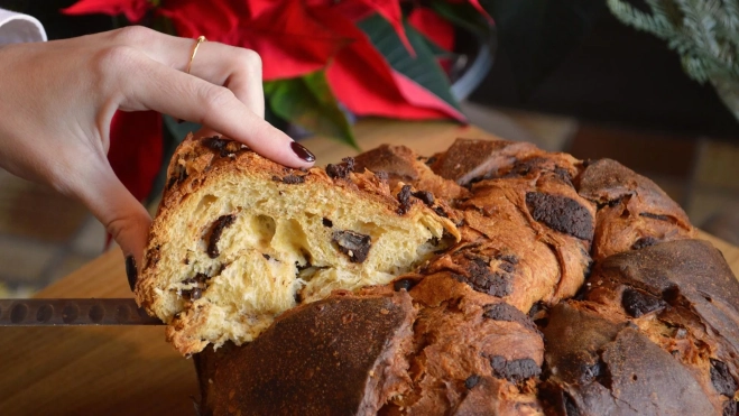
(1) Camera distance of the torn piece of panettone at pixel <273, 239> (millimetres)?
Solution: Depth: 470 mm.
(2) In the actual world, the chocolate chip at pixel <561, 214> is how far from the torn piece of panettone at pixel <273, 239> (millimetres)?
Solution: About 121 mm.
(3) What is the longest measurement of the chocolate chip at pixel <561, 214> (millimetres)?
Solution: Around 31 mm long.
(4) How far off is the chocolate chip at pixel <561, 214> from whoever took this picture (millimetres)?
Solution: It's 490 mm away.
